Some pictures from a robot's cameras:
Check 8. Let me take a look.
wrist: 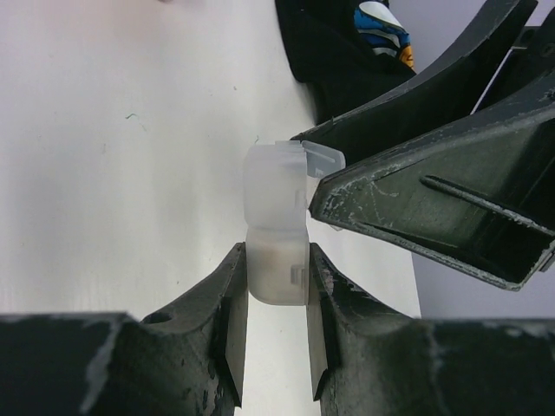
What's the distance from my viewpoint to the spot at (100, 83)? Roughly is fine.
The depth is 25 cm.
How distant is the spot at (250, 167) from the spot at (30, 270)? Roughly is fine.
About 17 cm, straight-line.
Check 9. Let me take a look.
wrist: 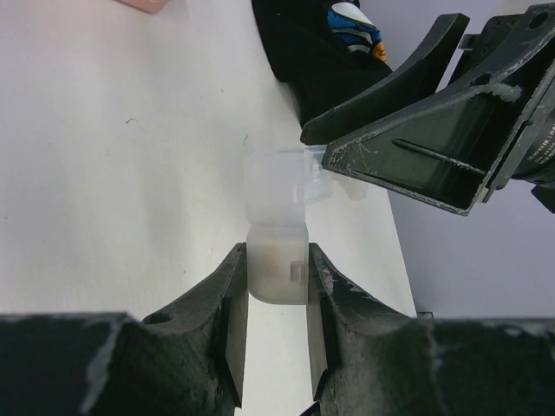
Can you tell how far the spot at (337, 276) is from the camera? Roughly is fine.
I'd estimate 10 cm.
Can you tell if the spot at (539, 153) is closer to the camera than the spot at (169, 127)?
Yep
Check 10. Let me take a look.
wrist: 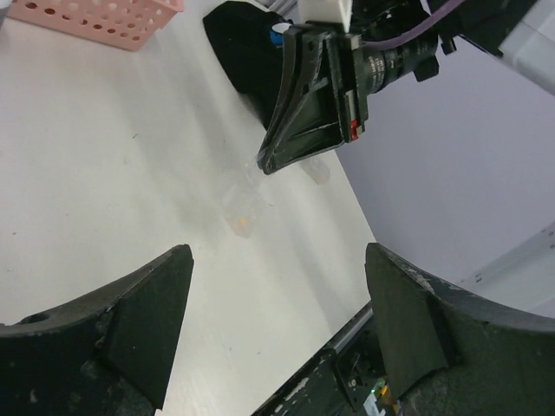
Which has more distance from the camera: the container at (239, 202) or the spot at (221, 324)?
The container at (239, 202) is deeper.
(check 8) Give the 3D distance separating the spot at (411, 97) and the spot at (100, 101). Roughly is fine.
Approximately 22 cm.
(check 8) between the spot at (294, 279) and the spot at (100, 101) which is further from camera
The spot at (100, 101) is deeper.
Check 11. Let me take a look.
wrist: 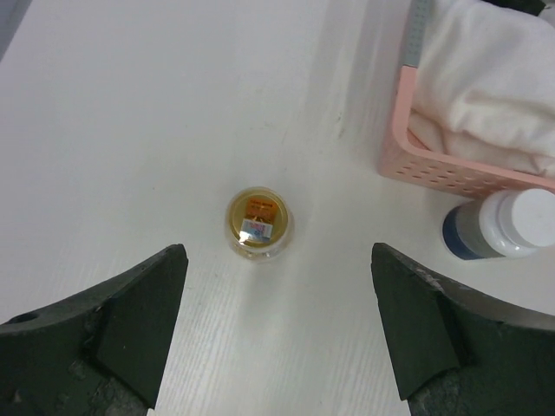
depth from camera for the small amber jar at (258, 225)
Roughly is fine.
Looks like 20 cm.
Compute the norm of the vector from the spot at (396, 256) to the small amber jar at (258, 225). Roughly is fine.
Roughly 10 cm.
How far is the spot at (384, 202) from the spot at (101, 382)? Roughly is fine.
Just about 26 cm.
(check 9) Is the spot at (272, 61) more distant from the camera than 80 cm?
Nope
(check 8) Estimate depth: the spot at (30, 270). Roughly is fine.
The depth is 20 cm.
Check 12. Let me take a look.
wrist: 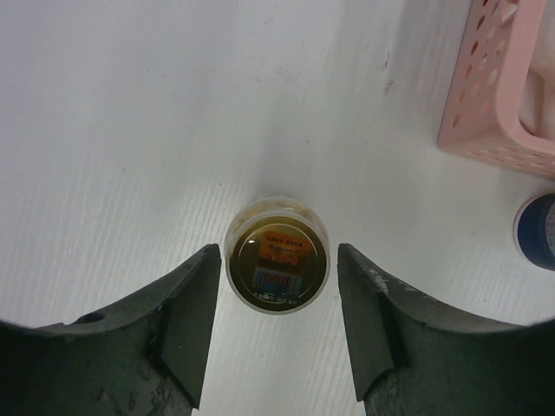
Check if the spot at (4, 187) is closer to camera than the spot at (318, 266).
Nope
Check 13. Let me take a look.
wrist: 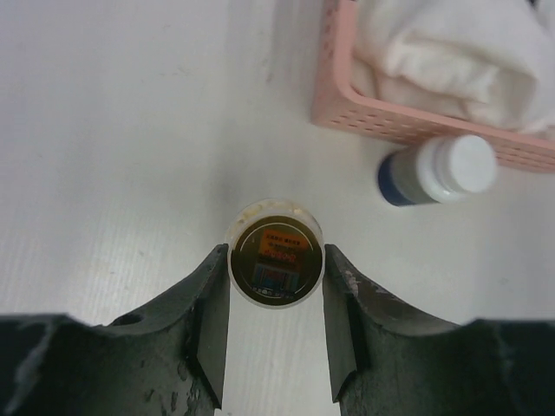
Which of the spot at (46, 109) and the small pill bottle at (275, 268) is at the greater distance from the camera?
The spot at (46, 109), it's more distant.
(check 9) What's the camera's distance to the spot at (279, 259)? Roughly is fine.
That's 13 cm.
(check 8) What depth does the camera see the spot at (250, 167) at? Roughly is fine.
11 cm from the camera.
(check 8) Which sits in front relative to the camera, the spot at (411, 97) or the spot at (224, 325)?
It's the spot at (224, 325).
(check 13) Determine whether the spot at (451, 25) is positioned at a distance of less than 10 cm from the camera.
Nope
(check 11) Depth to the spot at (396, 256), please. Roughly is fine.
Roughly 12 cm from the viewpoint.
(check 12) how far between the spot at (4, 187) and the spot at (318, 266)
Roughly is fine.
21 cm or so.
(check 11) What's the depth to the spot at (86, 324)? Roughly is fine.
Its depth is about 7 cm.
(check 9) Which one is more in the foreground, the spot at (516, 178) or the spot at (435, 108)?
The spot at (435, 108), it seems.
